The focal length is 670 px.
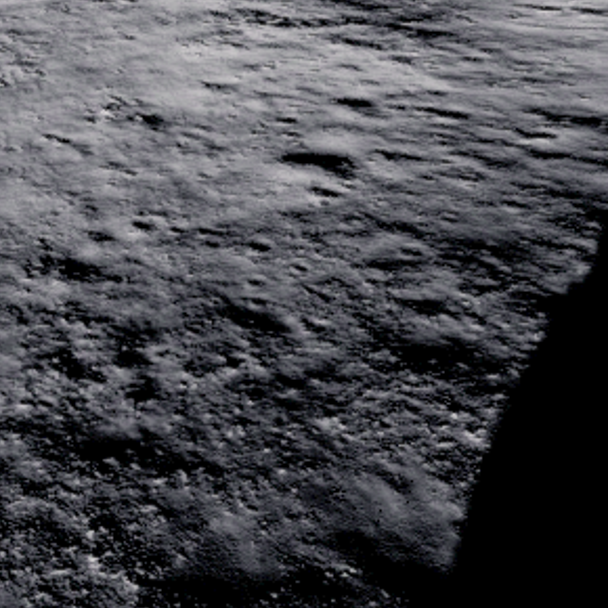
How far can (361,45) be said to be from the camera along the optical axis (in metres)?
19.2

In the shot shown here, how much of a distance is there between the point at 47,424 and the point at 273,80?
11.9m

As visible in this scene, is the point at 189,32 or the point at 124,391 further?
the point at 189,32

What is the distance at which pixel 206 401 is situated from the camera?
28.1 feet

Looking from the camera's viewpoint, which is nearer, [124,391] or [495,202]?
[124,391]

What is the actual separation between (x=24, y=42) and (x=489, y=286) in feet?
57.8

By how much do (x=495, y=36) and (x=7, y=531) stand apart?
1818 cm

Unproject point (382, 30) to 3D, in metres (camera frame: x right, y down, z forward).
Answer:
(2.47, -8.50, 20.15)

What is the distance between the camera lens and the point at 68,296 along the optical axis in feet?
34.2

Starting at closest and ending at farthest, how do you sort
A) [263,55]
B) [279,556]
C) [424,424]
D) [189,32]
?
1. [279,556]
2. [424,424]
3. [263,55]
4. [189,32]

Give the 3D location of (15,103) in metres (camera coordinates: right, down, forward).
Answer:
(-7.68, -5.29, 16.53)

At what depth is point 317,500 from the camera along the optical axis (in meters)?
7.30

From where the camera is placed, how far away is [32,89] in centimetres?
1727

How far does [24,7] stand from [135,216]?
1666cm

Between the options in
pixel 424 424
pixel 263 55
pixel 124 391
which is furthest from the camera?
pixel 263 55

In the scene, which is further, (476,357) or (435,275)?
(435,275)

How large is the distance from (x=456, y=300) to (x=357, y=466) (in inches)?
131

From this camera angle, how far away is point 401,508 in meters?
7.19

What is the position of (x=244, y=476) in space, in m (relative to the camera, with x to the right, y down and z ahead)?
(-0.67, 1.78, 7.56)

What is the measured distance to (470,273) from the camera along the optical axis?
34.4 ft

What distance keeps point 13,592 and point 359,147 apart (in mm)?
10438

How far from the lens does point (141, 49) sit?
19468 mm

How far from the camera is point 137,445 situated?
8.00 meters
